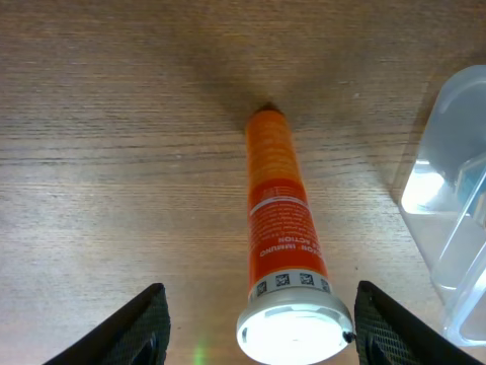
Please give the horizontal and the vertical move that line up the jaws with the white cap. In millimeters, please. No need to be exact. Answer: The planar move that aligns the end effector with the white cap is 10 millimeters to the right and 3 millimeters down.
